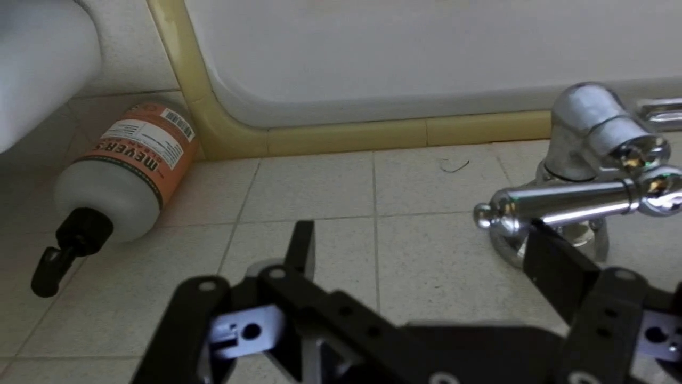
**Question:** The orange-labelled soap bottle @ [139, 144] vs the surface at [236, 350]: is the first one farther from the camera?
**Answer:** Yes.

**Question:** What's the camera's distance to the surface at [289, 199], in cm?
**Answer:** Maybe 32.4 centimetres.

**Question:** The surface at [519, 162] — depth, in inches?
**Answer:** It's about 13.1 inches away.

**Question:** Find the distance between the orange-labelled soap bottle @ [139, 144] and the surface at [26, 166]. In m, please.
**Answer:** That's roughly 0.203 metres.

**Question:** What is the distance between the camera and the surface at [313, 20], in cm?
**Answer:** About 33.2 centimetres from the camera.

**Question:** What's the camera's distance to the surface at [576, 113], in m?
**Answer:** That's 0.197 metres.

